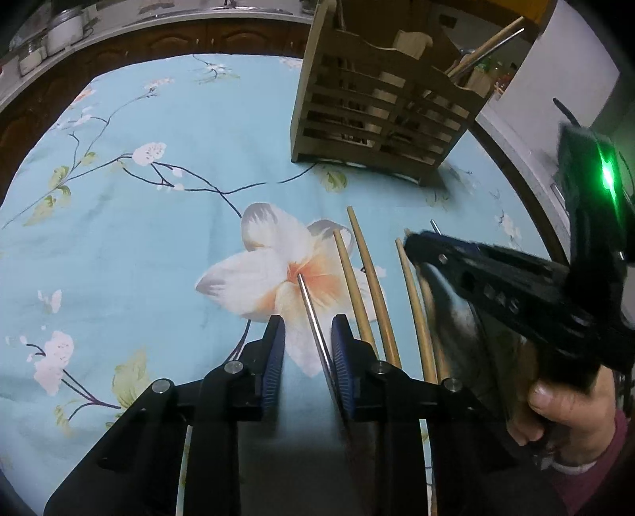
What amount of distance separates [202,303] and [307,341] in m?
0.061

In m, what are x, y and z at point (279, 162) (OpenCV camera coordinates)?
(-0.022, -0.082, 0.191)

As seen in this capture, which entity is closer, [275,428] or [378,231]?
[275,428]

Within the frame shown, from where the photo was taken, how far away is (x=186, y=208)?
15.0 centimetres

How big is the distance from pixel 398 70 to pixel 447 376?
213 mm

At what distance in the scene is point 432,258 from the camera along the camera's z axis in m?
0.152

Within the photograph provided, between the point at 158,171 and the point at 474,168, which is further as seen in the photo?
the point at 474,168

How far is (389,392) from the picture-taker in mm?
68

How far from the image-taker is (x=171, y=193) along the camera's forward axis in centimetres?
15.2

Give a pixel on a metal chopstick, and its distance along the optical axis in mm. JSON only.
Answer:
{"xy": [311, 312], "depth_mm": 136}

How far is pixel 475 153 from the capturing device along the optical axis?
13.45 inches

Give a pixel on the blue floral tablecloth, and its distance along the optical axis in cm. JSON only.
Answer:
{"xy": [159, 246], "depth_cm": 13.2}

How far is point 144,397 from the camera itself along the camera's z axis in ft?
0.197

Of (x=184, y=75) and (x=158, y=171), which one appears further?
(x=184, y=75)

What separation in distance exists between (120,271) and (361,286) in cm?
15.2

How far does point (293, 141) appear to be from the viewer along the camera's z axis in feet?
0.611

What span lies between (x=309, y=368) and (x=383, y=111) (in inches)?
7.23

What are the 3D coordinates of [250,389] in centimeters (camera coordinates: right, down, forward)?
(-1.8, 4.3, 7.3)

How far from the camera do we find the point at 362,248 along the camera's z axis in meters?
0.166
